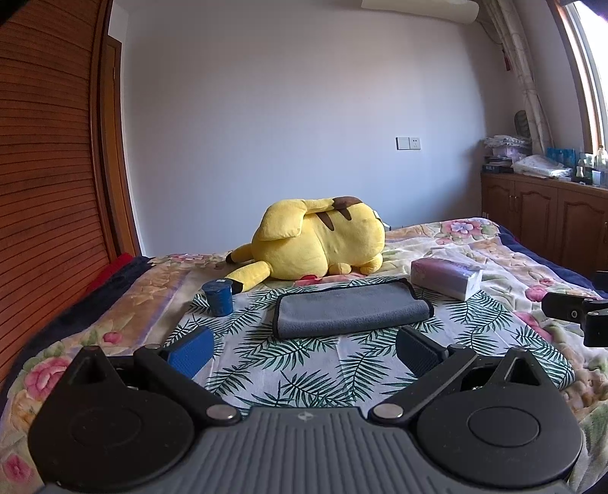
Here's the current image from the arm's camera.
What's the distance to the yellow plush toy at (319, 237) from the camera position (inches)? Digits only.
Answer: 31.7
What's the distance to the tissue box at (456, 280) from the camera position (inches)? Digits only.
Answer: 21.7
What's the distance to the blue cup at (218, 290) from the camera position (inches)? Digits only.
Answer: 22.7
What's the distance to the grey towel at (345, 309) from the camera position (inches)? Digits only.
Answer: 22.0
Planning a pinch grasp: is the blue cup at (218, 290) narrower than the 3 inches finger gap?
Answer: Yes.
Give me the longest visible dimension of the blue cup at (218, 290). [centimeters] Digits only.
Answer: 8.1
